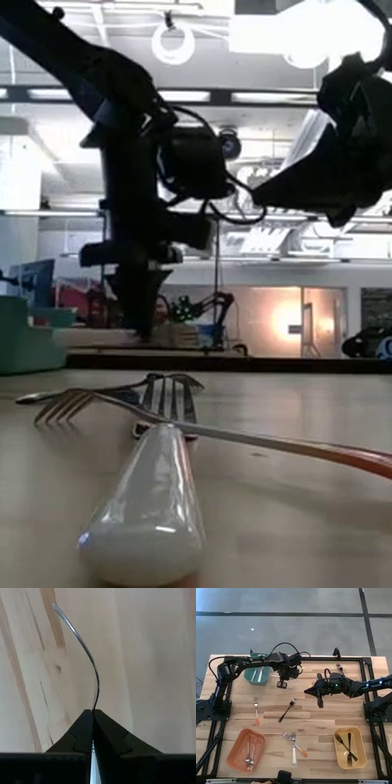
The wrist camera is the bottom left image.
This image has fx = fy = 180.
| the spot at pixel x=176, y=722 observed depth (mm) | 146 |
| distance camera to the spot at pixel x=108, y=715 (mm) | 148 |
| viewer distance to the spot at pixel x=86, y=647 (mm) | 135 |
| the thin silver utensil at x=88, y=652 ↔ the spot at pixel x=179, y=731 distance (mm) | 96 |
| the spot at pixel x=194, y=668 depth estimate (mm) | 135 |
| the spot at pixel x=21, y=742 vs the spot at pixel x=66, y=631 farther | spot at pixel x=21, y=742 |
